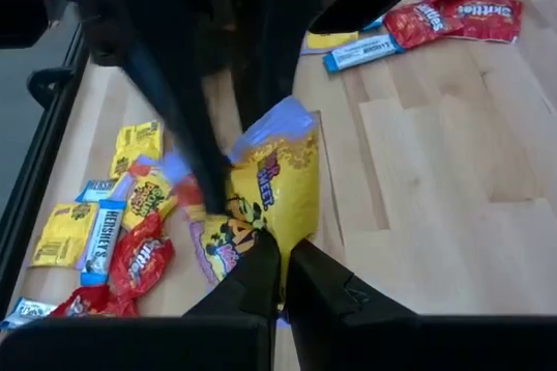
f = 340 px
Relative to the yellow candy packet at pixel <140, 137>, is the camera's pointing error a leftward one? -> no
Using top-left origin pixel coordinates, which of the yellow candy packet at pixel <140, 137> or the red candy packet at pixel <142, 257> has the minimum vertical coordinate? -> the yellow candy packet
